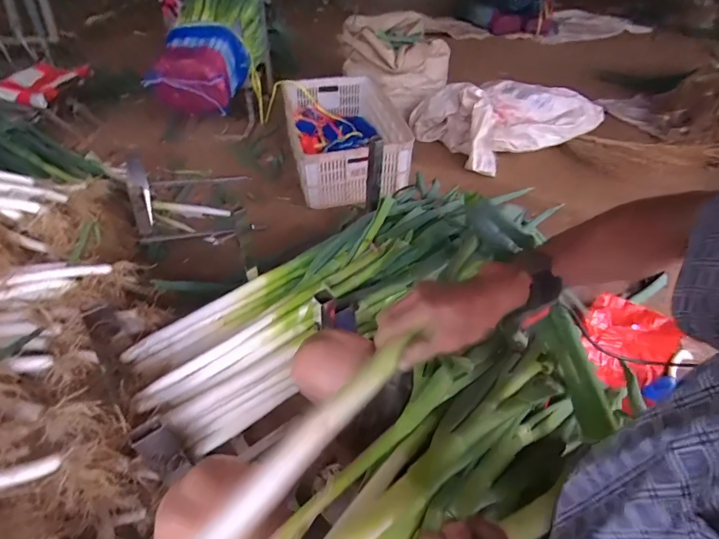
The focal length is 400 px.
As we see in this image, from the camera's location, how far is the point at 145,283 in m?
1.041

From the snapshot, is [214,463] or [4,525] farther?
[4,525]

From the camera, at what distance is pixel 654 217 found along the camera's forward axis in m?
0.394

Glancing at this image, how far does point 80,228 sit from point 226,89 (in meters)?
0.895

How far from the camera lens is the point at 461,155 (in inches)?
70.93

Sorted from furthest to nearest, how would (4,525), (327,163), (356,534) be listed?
(327,163) → (4,525) → (356,534)

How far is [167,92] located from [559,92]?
161.1 cm

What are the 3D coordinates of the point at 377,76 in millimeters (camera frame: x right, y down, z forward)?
(78, -856, 1773)

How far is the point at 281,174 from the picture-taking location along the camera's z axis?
5.481 feet

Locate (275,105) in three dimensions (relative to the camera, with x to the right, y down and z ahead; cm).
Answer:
(-36.6, -71.3, 173.4)

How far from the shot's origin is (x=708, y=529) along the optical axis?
0.592 feet

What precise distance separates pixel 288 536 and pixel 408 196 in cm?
89.5

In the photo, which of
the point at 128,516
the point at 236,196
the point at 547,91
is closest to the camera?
the point at 128,516

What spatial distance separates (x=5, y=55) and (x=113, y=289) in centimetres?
204.0

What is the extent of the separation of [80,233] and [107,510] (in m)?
0.525

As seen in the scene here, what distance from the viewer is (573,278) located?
44.1 cm

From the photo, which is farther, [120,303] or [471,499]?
[120,303]

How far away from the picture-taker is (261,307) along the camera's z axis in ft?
2.831

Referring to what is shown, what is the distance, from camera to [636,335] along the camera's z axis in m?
1.054

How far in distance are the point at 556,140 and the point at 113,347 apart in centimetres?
175.9

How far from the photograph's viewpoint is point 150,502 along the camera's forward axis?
2.319ft

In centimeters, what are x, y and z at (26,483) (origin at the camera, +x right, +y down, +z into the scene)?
(-45.0, 29.0, 54.0)

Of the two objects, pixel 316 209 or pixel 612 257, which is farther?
pixel 316 209
